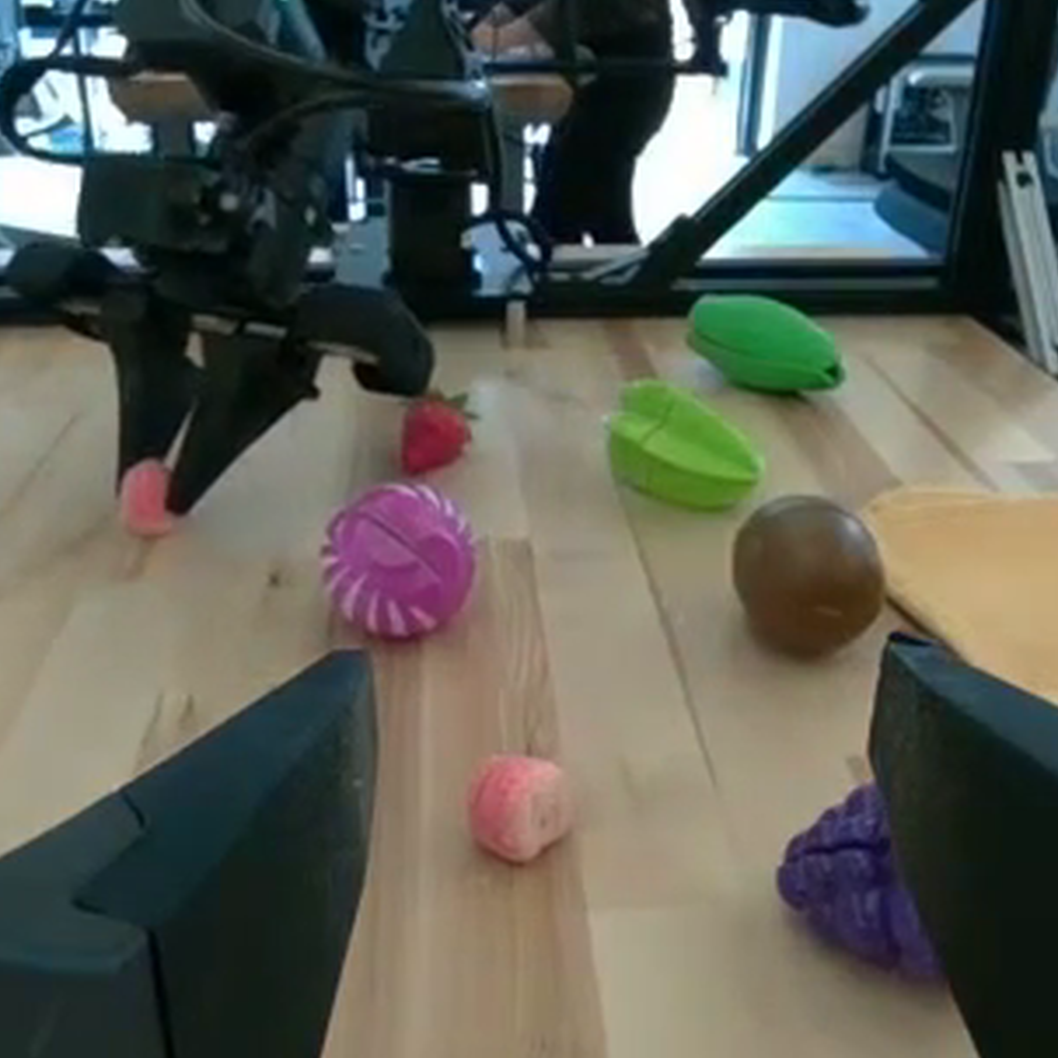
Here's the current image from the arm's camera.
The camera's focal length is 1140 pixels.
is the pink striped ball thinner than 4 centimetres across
no
